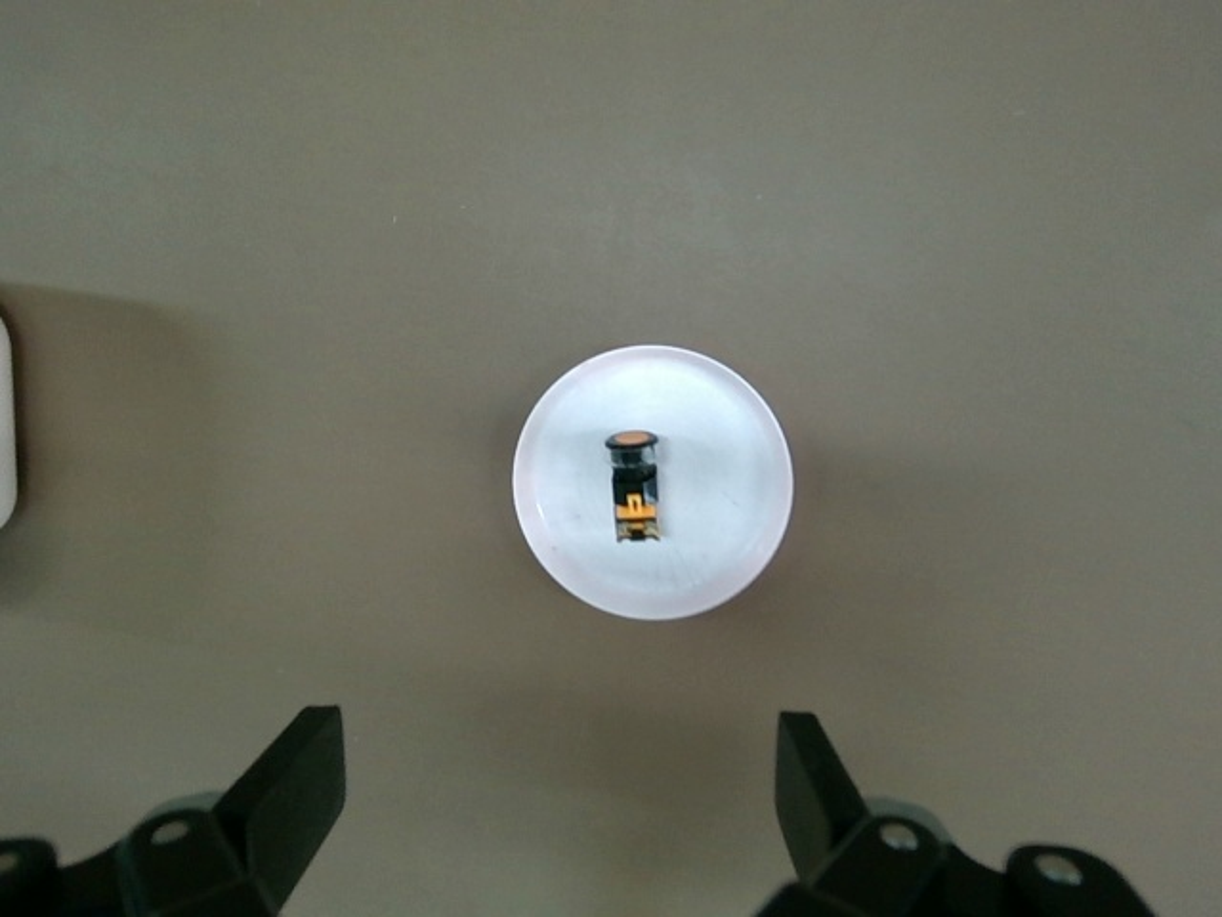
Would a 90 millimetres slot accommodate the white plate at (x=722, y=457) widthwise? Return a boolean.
false
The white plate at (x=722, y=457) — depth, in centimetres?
Close to 49.3 centimetres.
